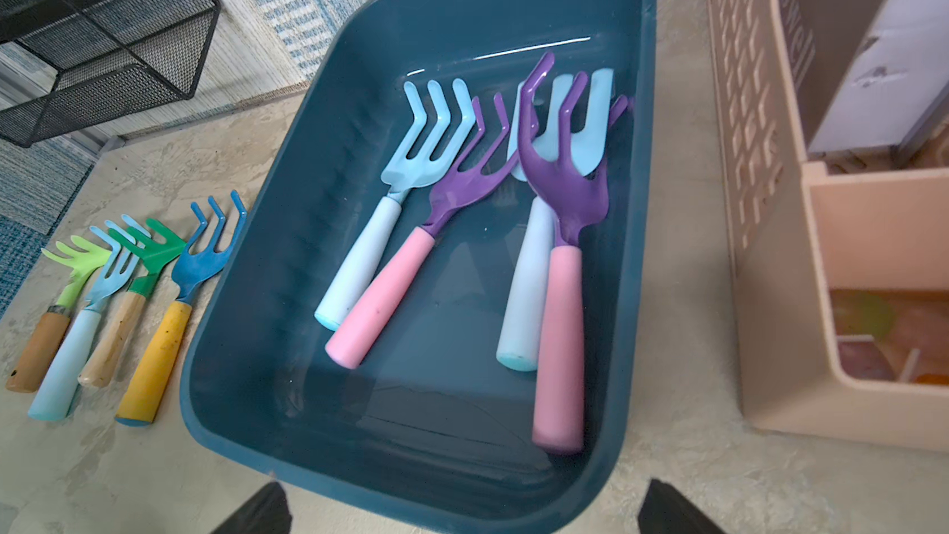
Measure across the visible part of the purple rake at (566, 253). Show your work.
Physical size ≈ 19.2 cm
Opposite edges: (559, 114), (578, 452)
Apparent size = √((578 - 559)² + (452 - 114)²) = 339 px
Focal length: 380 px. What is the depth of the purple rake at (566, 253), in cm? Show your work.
Depth = focal length · physical size / apparent size = 380 · 19.2 / 339 = 21.5 cm
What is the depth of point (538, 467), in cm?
20.4
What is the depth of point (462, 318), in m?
0.26
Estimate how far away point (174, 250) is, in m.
0.41
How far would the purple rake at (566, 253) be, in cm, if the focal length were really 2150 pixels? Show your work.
Depth = focal length · physical size / apparent size = 2150 · 19.2 / 339 = 121.8 cm
